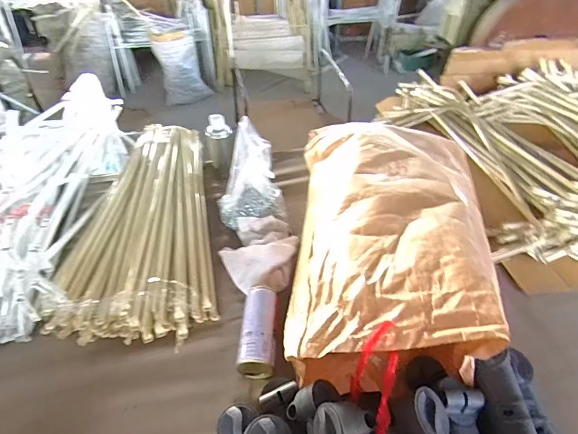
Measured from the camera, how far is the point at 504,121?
4.340ft

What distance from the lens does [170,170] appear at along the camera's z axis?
103.0cm

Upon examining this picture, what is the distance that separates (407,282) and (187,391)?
42.7 cm

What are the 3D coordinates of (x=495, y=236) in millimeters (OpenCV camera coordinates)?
(482, 45, 882)

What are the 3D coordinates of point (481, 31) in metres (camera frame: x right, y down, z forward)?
(0.702, -0.678, 1.381)

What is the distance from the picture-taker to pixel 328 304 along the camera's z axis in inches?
23.40

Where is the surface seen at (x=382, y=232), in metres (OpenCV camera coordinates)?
(0.155, 0.025, 0.627)

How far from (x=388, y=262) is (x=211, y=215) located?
57.5cm

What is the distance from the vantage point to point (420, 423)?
0.490 metres

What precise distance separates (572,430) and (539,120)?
1.009 metres

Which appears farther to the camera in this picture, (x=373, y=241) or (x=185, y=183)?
(x=185, y=183)

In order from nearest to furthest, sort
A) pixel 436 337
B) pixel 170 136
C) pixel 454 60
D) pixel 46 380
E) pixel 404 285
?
pixel 436 337, pixel 404 285, pixel 46 380, pixel 170 136, pixel 454 60

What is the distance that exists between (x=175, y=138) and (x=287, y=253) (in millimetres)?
527

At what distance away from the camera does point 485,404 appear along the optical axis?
21.51 inches

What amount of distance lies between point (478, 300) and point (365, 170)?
14.26 inches

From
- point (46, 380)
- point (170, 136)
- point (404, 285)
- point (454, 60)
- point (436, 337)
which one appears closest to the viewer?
point (436, 337)

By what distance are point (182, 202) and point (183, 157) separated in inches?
7.28

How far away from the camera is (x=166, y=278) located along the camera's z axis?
78.7 centimetres

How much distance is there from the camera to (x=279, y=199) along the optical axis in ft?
3.226

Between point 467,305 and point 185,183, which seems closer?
point 467,305

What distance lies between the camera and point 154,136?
114.1cm

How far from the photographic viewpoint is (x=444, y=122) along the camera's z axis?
4.195 feet

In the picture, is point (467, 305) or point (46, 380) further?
point (46, 380)
